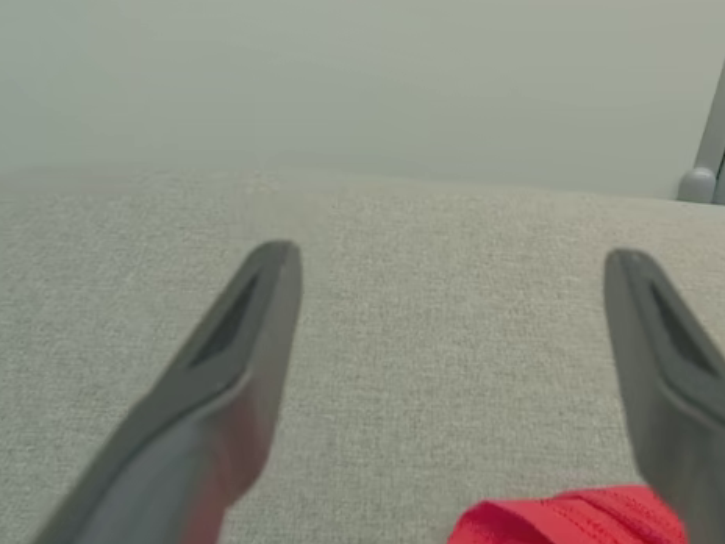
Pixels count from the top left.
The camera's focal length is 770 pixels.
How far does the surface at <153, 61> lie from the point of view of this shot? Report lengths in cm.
81.9 cm
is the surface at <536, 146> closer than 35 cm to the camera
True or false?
false
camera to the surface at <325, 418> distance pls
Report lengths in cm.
30.7 cm
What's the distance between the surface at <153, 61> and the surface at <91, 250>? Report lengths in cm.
46.9 cm
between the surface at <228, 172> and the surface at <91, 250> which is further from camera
the surface at <228, 172>
